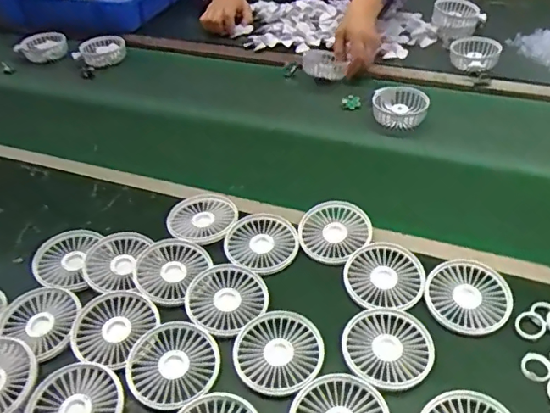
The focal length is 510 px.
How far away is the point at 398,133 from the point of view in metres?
0.79

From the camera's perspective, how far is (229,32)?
1.06 m

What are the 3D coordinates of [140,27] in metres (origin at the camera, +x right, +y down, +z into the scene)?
(-0.278, -0.371, 1.081)

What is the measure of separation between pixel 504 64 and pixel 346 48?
0.27 meters

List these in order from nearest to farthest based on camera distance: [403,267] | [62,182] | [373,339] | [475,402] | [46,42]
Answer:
[475,402], [373,339], [403,267], [62,182], [46,42]

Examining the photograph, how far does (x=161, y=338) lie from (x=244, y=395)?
0.345ft

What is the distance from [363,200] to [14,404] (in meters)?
0.51

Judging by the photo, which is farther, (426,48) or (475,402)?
(426,48)

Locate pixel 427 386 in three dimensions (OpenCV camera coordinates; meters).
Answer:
(0.140, 0.164, 0.459)

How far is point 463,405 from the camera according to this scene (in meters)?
0.44

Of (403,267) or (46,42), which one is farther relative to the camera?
(46,42)

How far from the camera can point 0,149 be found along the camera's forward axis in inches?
30.44

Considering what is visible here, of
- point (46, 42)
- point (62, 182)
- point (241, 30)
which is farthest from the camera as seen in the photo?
point (241, 30)

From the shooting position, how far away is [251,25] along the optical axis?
1.08 meters

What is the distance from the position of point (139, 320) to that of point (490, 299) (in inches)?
14.42

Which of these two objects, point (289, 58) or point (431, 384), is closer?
point (431, 384)

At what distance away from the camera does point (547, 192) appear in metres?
0.68

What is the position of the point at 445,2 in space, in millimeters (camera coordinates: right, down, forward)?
(332, -397, 986)

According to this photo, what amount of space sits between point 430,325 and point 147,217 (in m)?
0.36

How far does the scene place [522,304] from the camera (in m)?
0.51

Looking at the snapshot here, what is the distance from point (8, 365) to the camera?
50.0 cm

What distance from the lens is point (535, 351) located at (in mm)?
478

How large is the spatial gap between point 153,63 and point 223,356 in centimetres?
69.8
